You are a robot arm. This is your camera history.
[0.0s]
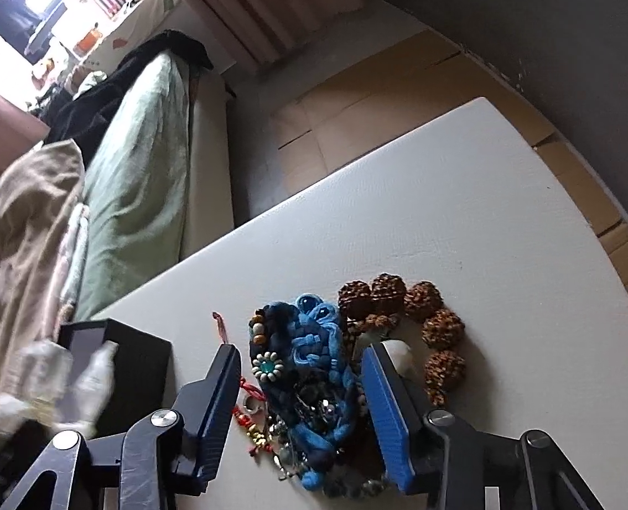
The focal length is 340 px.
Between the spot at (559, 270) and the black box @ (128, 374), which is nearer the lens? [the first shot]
the spot at (559, 270)
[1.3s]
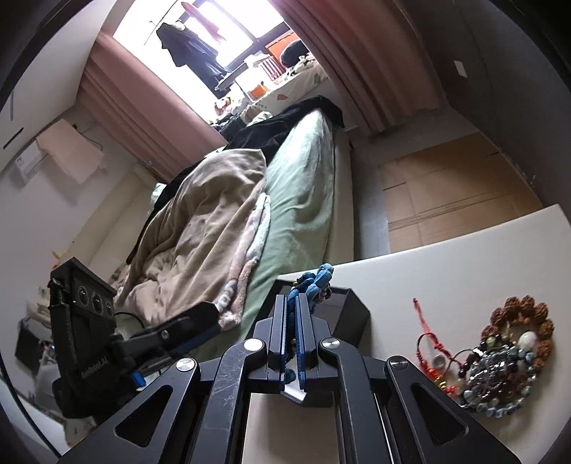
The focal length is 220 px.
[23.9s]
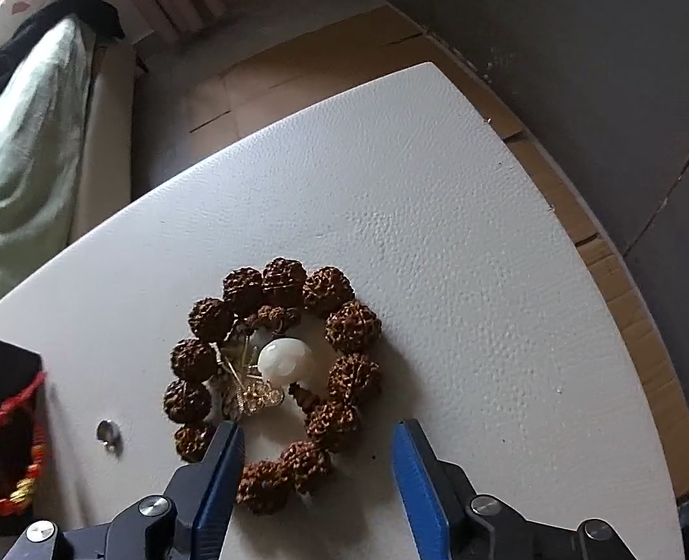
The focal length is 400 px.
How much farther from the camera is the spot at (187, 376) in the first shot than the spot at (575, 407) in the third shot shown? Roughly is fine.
4 inches
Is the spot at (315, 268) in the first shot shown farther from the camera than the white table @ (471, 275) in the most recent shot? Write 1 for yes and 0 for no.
1
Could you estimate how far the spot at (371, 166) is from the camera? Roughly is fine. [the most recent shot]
7 inches
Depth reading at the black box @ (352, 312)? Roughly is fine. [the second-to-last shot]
8 inches
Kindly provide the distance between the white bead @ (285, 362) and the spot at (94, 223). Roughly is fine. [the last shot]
24 inches
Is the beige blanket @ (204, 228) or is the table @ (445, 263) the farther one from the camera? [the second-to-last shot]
the beige blanket
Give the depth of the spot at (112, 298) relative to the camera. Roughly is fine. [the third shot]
7 inches
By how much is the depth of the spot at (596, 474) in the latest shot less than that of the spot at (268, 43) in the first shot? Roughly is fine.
45 inches
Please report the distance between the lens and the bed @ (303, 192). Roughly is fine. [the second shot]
22 inches
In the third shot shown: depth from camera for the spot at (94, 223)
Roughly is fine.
23 inches
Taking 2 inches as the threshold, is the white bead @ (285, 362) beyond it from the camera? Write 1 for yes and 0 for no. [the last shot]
1
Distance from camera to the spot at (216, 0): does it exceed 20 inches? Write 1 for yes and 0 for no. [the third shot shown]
1
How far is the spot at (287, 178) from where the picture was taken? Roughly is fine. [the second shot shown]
24 inches
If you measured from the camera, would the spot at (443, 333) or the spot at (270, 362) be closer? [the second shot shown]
the spot at (270, 362)
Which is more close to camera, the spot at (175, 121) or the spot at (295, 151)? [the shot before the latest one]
the spot at (295, 151)
